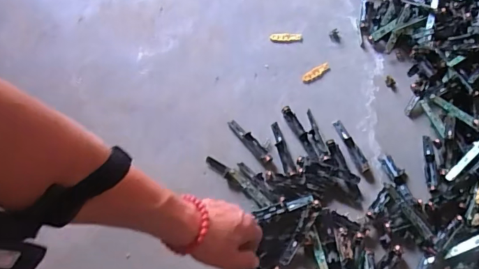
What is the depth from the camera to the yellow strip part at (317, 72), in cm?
83.2
